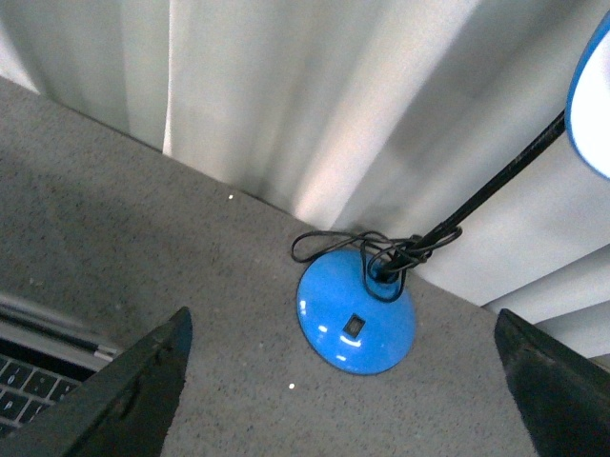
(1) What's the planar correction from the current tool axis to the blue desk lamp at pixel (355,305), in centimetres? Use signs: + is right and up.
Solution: (4.1, -18.6)
